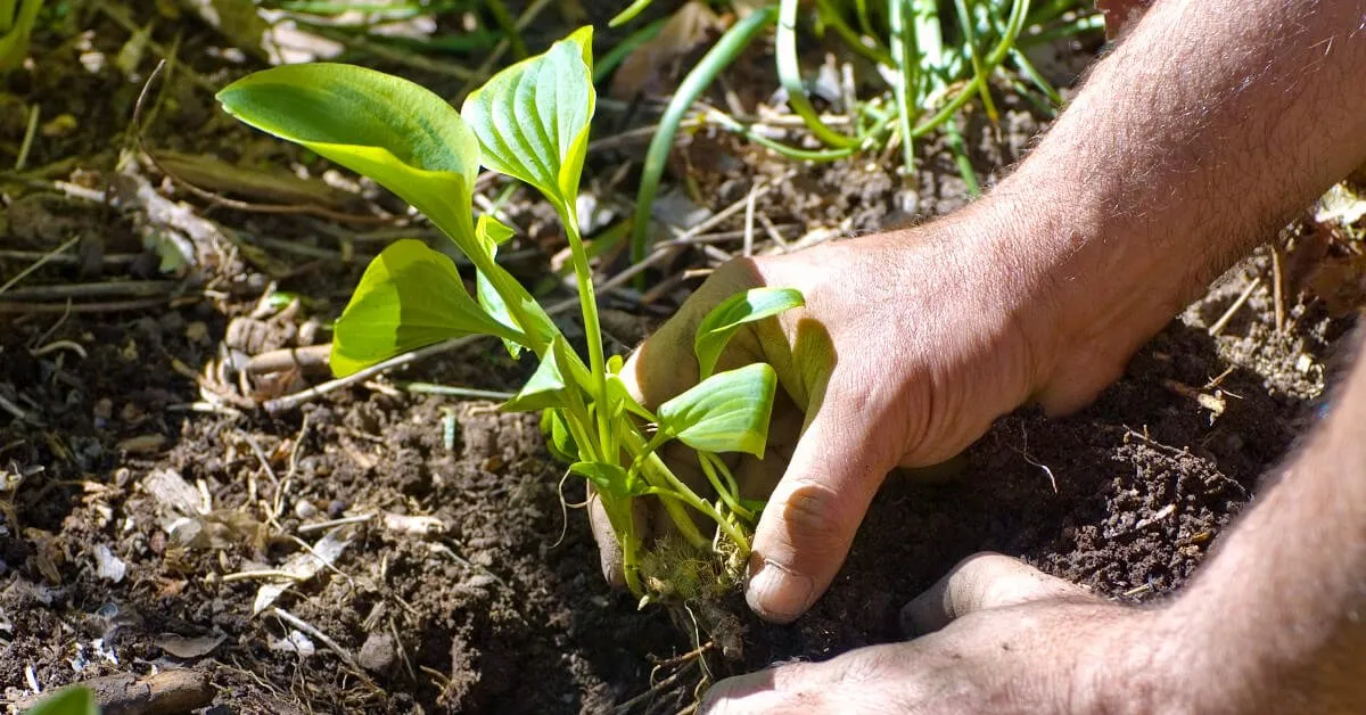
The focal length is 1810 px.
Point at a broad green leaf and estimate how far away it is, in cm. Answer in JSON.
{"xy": [370, 134], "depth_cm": 51.3}
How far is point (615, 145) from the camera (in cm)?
81.6
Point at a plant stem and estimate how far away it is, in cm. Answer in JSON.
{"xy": [590, 329], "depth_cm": 56.7}
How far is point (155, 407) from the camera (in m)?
0.704
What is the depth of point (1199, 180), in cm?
63.4
